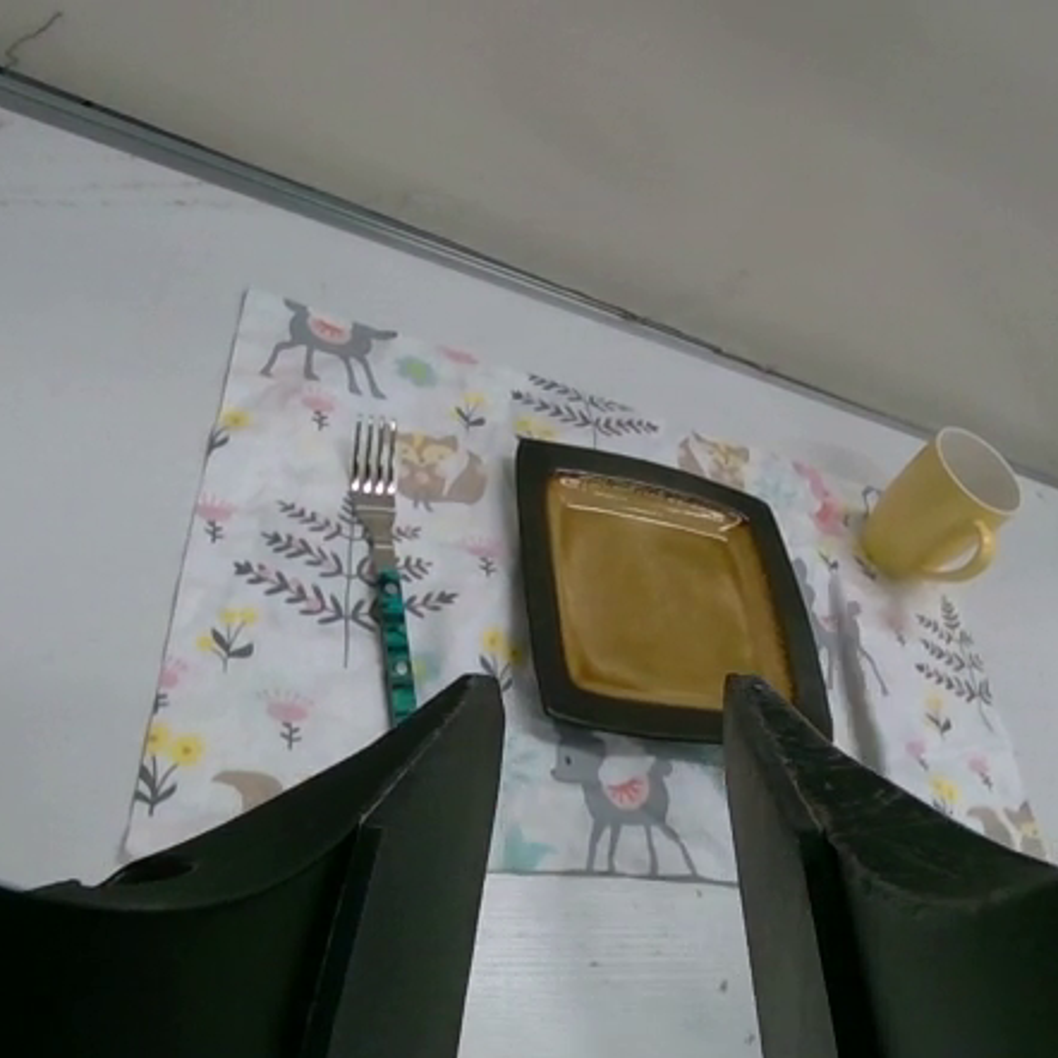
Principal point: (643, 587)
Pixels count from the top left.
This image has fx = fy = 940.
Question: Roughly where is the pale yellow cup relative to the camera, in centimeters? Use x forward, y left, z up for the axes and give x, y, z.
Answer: (66.3, -20.8, 5.1)

